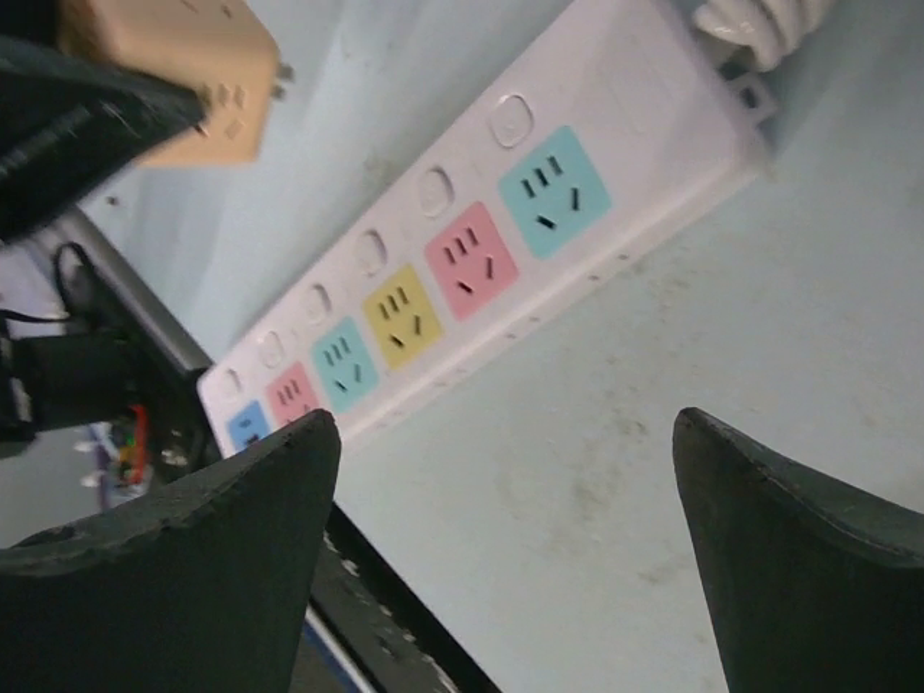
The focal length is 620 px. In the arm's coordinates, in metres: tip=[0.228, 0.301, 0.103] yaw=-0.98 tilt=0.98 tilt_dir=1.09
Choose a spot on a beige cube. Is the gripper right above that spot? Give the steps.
Beige cube: at (192, 42)
Spot straight below the gripper: (658, 381)
Offset right in the image ~ -0.125 m
Offset up in the image ~ 0.119 m
Image right, in the arm's axes = (cos(yaw), sin(yaw)) = (cos(-0.98), sin(-0.98)) = (0.557, -0.830)
Image up, in the arm's axes = (-sin(yaw), cos(yaw)) = (0.830, 0.557)
Move = offset right * image right + offset up * image up = -0.125 * (0.557, -0.830) + 0.119 * (0.830, 0.557) = (0.029, 0.170) m
Goal = tip + move = (0.228, 0.301) + (0.029, 0.170) = (0.257, 0.471) m
Distance to move = sqrt(0.029**2 + 0.170**2) = 0.172 m
Lined up (within 0.02 m)? 0.172 >= 0.02, so no
